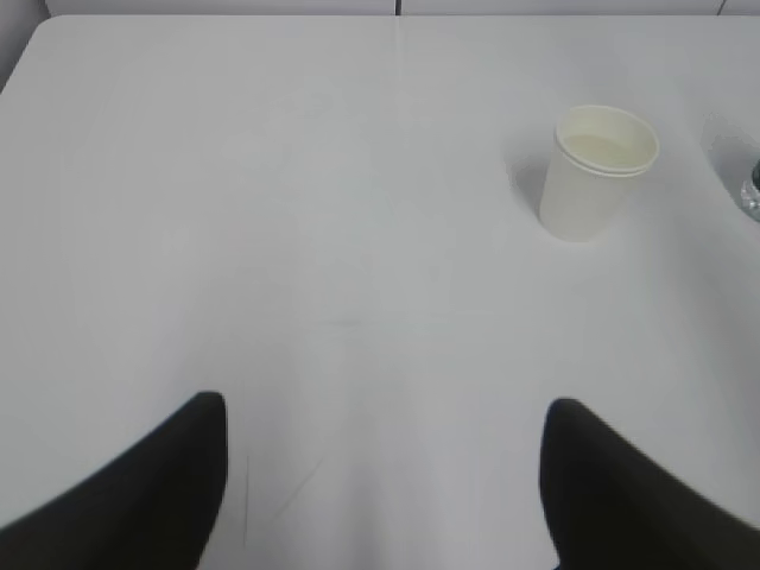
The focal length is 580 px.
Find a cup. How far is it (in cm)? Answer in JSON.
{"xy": [606, 147], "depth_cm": 43.2}
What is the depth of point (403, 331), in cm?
39.6
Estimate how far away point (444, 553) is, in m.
0.309
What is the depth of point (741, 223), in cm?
47.5
